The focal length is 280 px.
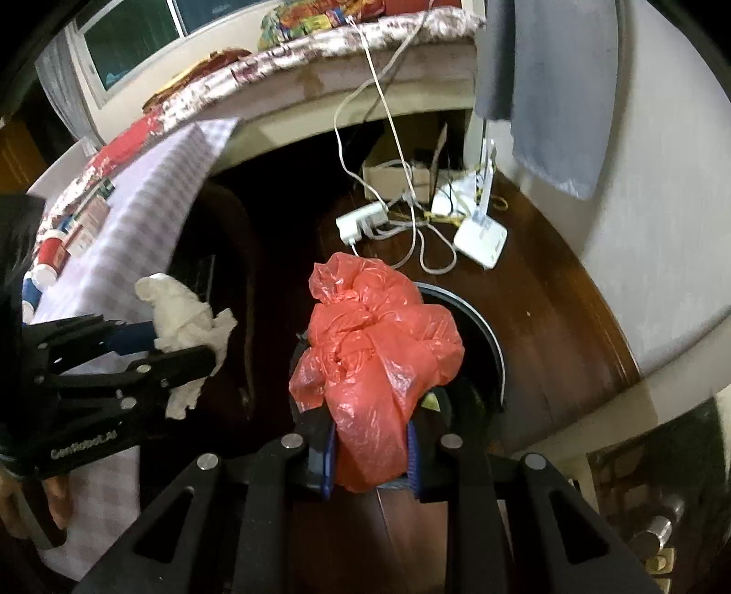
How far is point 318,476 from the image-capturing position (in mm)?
65

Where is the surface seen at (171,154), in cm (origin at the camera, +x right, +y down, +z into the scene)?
(-33.9, -27.4, 32.9)

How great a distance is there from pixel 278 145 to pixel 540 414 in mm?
850

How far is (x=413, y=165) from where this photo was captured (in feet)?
2.643

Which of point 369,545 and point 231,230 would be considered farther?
point 231,230

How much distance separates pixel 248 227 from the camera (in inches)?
26.69

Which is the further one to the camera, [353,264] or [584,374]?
[584,374]

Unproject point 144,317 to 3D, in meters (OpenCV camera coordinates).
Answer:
(-0.238, 0.003, 0.226)

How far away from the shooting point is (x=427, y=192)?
72.5 cm

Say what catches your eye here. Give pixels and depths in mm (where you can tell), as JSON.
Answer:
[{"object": "red cup", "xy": [50, 256]}, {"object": "crumpled red plastic bag", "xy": [379, 347], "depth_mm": 95}, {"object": "dark wooden floor", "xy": [548, 297], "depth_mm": 562}]

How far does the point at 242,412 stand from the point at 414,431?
0.463 metres

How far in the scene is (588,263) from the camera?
1.564 feet

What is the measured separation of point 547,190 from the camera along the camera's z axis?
0.536 metres

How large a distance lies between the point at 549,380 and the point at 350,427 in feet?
1.812

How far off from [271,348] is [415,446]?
0.576 meters

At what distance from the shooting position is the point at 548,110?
0.790 ft

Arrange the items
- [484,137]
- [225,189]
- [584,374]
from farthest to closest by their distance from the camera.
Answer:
[484,137], [225,189], [584,374]

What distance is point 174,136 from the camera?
1.273ft
